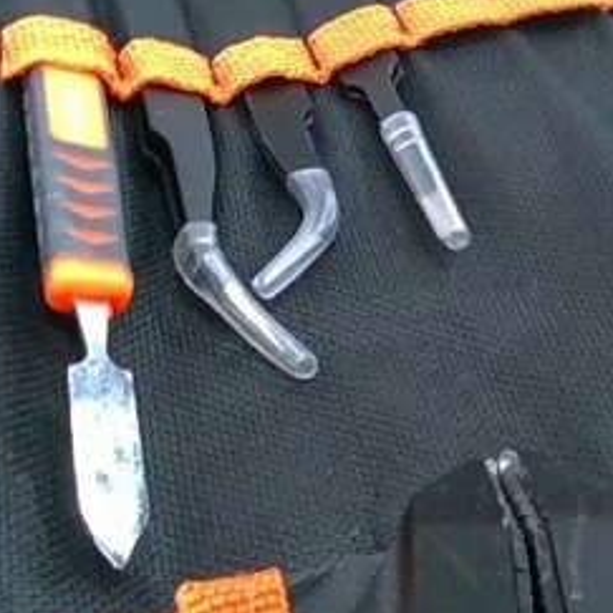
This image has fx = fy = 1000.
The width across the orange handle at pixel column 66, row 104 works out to 1 cm.
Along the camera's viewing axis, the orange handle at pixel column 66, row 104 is 14 cm out.
